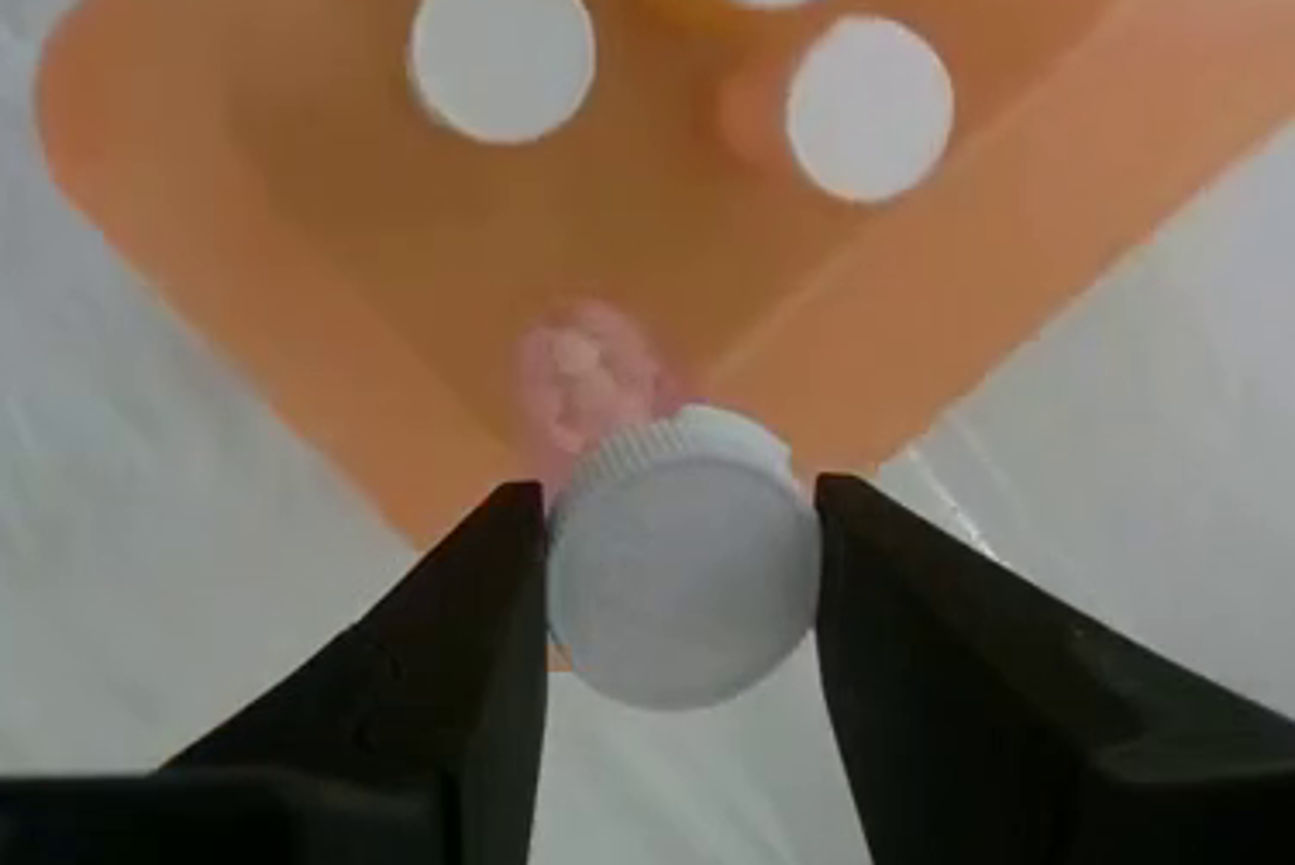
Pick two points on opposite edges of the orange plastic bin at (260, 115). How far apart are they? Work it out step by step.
Actual size: about 22.0 cm
Edges: (43, 139), (1265, 139)
Size in the image = 1265 - 43 = 1222 px
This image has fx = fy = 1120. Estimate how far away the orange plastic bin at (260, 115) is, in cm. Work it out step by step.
Depth = focal length * actual size / size in the image = 1120 * 22.0 / 1222 = 20.2 cm
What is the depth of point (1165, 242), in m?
0.247
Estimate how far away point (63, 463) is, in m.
0.232
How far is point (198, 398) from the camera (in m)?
0.232
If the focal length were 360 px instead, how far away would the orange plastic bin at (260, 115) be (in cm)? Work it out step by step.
Depth = focal length * actual size / size in the image = 360 * 22.0 / 1222 = 6.5 cm
